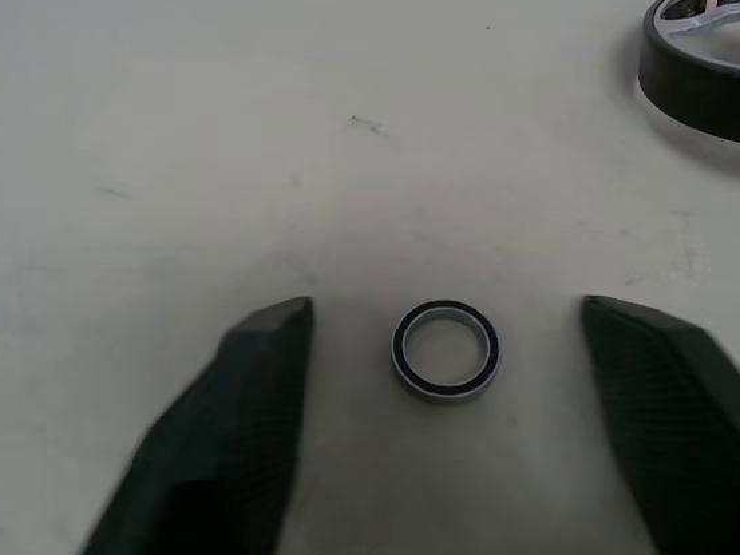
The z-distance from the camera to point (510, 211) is 0.121 m.
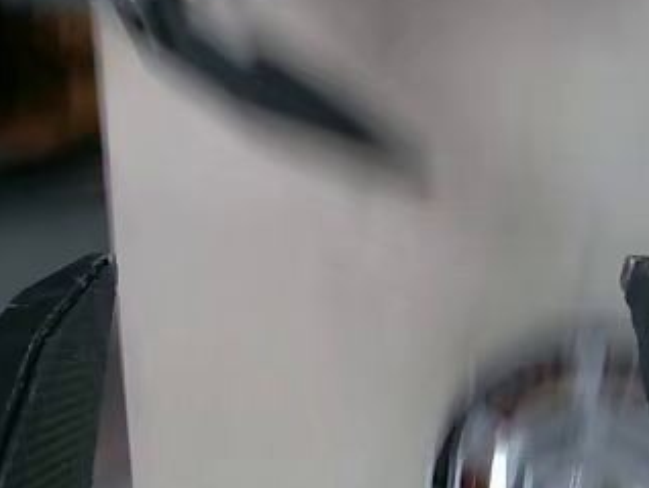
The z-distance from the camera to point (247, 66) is 0.183 m.
